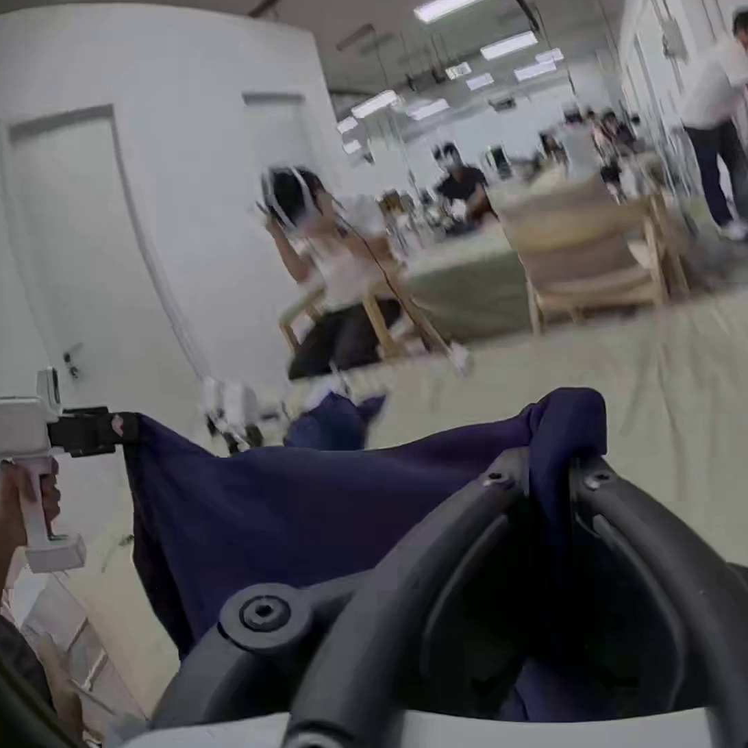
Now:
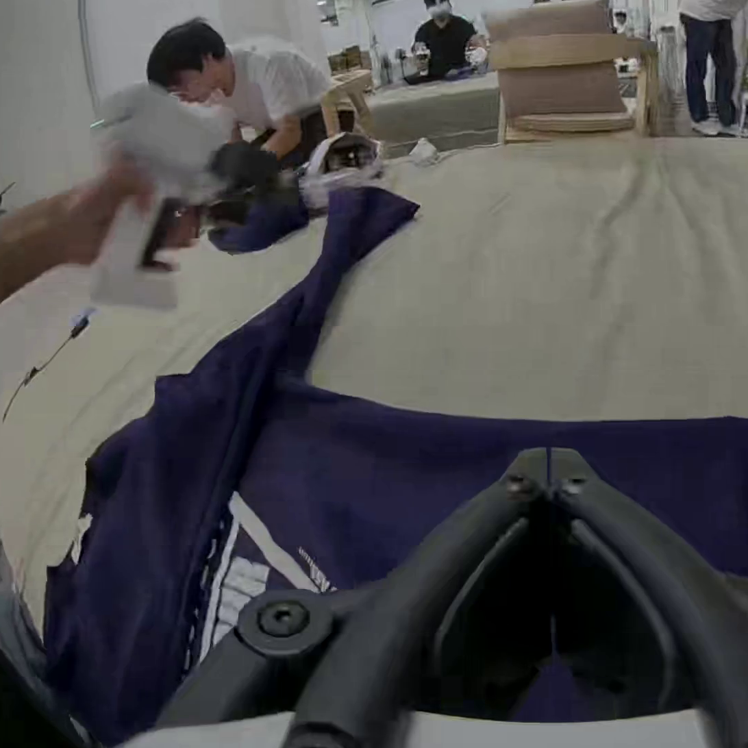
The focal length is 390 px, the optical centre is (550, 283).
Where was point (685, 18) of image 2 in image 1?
[686, 128]
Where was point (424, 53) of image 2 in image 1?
[451, 208]
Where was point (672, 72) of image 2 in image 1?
[692, 172]
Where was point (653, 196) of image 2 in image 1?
[649, 409]
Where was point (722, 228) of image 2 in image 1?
[704, 444]
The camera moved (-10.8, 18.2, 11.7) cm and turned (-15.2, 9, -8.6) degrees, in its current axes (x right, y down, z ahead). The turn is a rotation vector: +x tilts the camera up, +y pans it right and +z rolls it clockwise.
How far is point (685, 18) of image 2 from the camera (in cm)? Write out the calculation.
In image 1: (686, 128)
Lens distortion: too large to triangulate
Estimated depth ≈ 202.7 cm
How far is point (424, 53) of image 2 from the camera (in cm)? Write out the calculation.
In image 1: (451, 208)
Lens distortion: too large to triangulate
Estimated depth ≈ 278.8 cm
